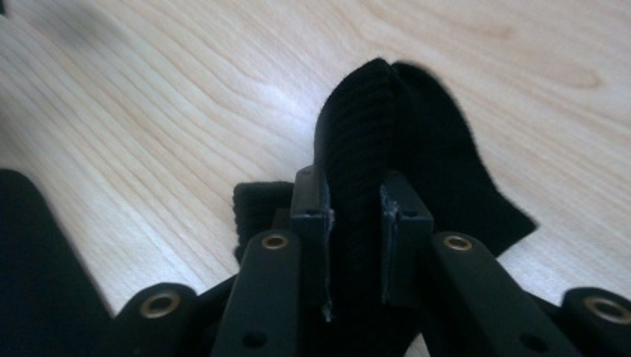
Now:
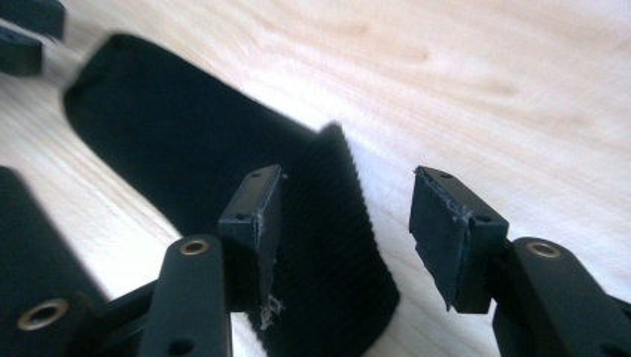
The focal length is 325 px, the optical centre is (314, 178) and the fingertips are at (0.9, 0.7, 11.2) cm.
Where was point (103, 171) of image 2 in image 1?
[154, 197]
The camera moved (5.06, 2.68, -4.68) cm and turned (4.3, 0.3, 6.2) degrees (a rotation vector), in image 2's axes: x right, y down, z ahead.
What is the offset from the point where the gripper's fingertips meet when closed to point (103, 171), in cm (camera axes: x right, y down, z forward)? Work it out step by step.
Same point in image 1: (154, 197)
Lens distortion: small
Corrected for the turn = (154, 197) rotated by (-4.3, -0.3, -6.2) degrees = (155, 239)
Shift in y = 239 − 171 = 68 px
Pixels from centre = 239 − 178 = 61 px
Depth = (focal length × move down − pixels from centre × move ahead) ÷ shift = (325 × 2.68 − 61 × (-4.68)) ÷ 68 = (871 − (-285.48)) ÷ 68 = 1156.48 ÷ 68 = 17.0 cm
Right of the camera ≈ -11.2 cm
Down from the camera ≈ -0.3 cm
From the fingertips = (right, down, depth) − fingertips = (-11.2, -0.3, 17.0) − (0.9, 0.7, 11.2) = (-12.1, -1.0, 5.8) cm
Between the fingers? no
